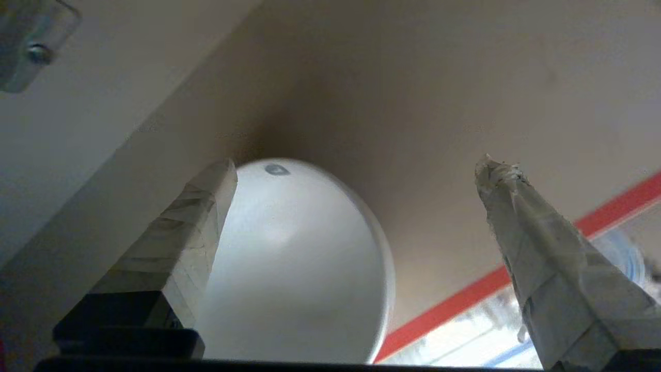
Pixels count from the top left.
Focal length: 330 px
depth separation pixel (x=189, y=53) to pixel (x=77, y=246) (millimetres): 52
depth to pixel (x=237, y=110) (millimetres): 270
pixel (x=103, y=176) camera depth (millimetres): 302
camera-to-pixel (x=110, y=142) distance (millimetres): 294
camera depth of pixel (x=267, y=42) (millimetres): 257
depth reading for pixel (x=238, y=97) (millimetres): 268
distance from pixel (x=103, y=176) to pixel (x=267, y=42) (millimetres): 196
